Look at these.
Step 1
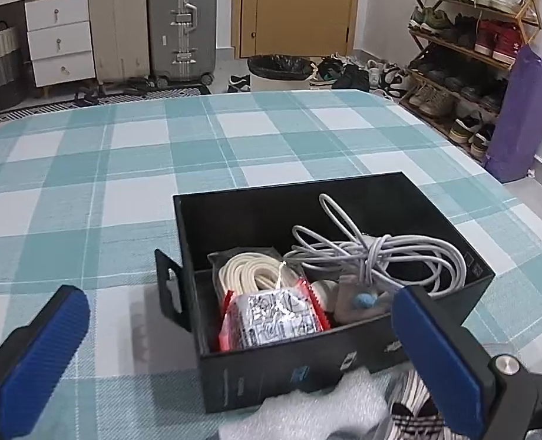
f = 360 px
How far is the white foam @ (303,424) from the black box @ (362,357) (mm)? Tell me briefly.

They're about 49 mm apart.

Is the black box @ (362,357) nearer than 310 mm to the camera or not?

yes

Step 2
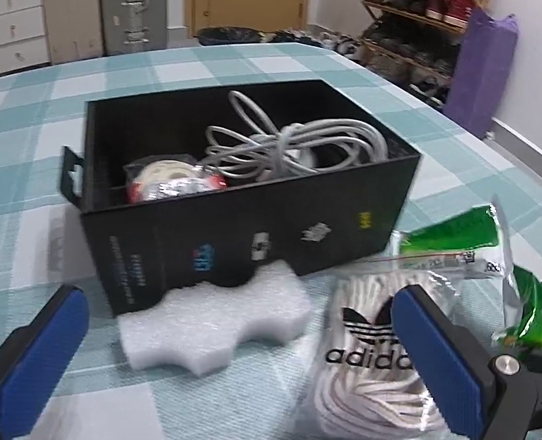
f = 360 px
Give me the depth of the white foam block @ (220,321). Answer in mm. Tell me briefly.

Estimated at 158 mm.

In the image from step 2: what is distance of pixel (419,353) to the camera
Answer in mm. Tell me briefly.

Around 95 mm.

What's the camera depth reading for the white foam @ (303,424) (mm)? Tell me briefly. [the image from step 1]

The white foam @ (303,424) sits about 167 mm away.

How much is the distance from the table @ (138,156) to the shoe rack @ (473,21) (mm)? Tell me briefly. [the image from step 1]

I'd say 1630 mm.

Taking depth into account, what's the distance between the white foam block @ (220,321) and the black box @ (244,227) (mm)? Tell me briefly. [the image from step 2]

Approximately 44 mm.

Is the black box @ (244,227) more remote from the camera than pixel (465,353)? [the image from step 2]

yes

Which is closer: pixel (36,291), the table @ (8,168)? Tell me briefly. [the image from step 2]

The closer one is pixel (36,291).

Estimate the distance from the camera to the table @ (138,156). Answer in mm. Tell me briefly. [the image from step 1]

Approximately 396 mm.

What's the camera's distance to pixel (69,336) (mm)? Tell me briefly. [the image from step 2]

Maybe 92 mm.

